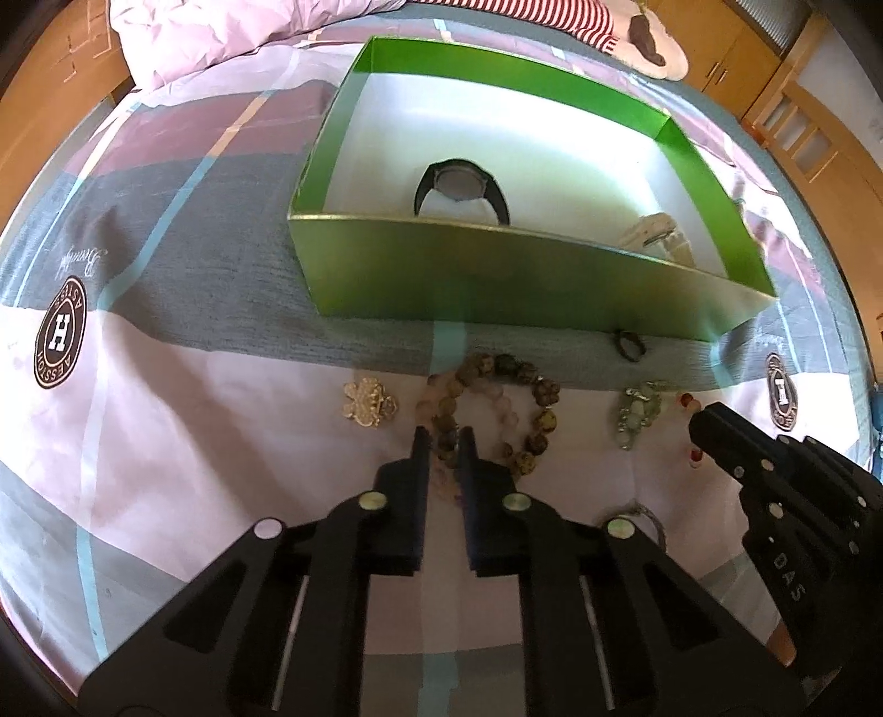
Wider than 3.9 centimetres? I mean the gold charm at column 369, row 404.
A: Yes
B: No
B
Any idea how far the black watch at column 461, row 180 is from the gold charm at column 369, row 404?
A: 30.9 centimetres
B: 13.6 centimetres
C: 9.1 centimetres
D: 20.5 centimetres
B
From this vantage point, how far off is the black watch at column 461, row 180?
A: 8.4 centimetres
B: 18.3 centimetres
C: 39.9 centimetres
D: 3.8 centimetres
B
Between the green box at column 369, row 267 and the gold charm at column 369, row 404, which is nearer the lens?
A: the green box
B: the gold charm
A
